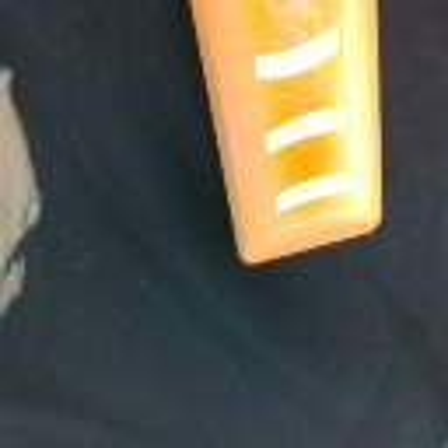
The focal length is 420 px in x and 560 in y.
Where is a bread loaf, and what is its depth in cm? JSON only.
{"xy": [292, 117], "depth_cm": 11.0}
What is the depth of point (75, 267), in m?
0.164
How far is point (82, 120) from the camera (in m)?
0.143
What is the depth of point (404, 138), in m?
0.134
